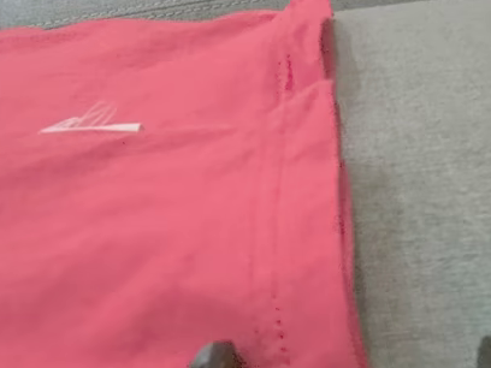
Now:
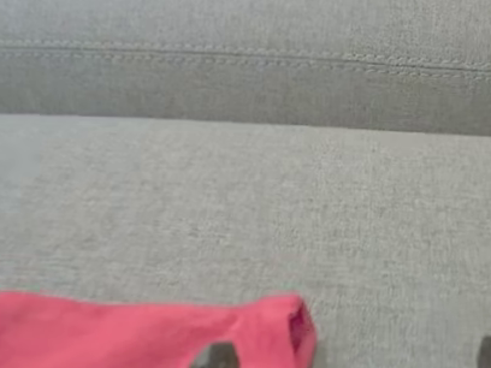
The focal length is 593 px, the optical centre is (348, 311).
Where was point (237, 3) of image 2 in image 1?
out of view
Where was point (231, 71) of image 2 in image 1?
[228, 12]
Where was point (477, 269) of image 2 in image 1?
out of view
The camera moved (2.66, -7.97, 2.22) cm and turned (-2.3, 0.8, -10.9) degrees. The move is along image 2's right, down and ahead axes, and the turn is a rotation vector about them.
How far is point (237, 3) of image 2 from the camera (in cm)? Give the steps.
In image 1: out of view, so can't triangulate
Depth ≈ 36.6 cm
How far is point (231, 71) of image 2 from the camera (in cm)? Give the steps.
In image 1: (228, 12)
Lens distortion: small
Corrected for the turn = (228, 12) rotated by (2.3, -0.8, 10.9) degrees = (279, -38)
Parallax in y = -38 − 71 = -109 px
Pixels from centre = -38 − 311 = -349 px
Depth = (focal length × move down − pixels from centre × move ahead) ÷ parallax = (593 × (-7.97) − (-349) × 2.22) ÷ (-109) = (-4726.21 − (-774.78)) ÷ (-109) = -3951.43 ÷ (-109) = 36.3 cm
